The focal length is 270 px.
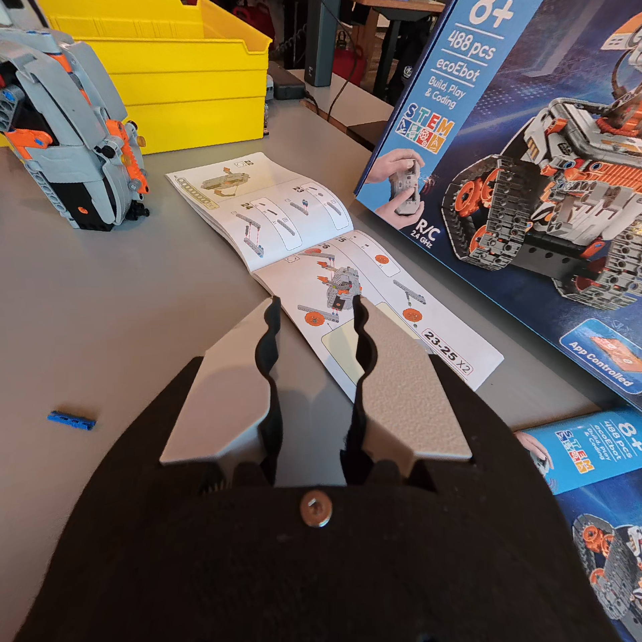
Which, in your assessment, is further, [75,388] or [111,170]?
[111,170]

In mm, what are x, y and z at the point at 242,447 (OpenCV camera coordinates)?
(-19, 31, 66)

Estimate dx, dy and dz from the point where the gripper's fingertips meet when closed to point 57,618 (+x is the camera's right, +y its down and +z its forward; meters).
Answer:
(-0.039, 0.059, -0.112)

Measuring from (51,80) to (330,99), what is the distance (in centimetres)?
48.0

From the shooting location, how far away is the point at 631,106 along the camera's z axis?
0.16 meters

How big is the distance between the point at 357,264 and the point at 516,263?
0.406 feet

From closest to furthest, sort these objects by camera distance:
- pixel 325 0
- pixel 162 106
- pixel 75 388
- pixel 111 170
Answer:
1. pixel 75 388
2. pixel 111 170
3. pixel 162 106
4. pixel 325 0

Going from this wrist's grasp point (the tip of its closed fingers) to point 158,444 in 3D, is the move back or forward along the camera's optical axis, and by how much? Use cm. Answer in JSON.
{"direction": "back", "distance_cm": 8.8}

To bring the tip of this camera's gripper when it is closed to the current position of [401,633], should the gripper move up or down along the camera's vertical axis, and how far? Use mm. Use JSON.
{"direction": "down", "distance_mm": 56}

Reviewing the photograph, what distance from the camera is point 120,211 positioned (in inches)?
8.91

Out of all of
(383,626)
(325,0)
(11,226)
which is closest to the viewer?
(383,626)

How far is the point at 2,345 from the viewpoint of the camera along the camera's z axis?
174 millimetres

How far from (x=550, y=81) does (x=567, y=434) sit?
23.4 cm

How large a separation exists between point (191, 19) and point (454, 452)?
61.2cm

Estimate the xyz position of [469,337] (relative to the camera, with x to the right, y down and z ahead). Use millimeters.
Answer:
(125, 14, 226)

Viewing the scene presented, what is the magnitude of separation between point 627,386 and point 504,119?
20.4 centimetres

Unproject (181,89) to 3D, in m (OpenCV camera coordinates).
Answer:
(-0.150, -0.249, 0.290)

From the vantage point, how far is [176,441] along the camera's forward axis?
2.59 inches

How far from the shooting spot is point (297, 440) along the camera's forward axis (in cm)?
16.5

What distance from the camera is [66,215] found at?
0.748 ft

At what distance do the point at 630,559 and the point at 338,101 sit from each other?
2.197ft

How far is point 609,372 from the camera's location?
0.19m

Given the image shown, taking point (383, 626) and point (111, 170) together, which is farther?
point (111, 170)

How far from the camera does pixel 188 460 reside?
62 millimetres

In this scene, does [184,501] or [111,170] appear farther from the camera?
[111,170]

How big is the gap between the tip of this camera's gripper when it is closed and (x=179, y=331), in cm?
11.2

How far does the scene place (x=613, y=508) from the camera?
0.531 feet
